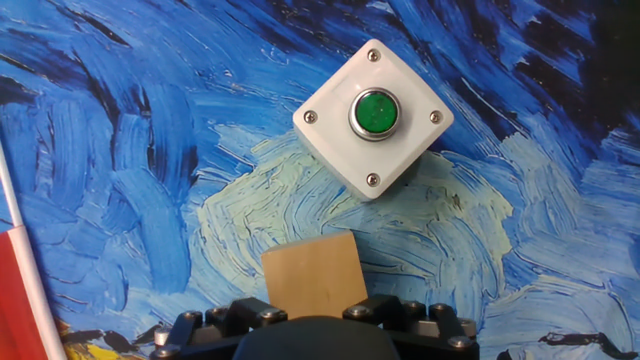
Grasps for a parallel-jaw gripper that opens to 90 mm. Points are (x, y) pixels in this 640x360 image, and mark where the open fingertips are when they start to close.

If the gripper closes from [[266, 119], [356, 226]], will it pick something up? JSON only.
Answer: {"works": false, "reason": "slips"}

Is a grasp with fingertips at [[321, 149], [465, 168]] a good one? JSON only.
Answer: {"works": false, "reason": "finger_hits_object"}

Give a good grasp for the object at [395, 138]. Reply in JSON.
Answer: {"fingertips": [[312, 81], [419, 174]]}

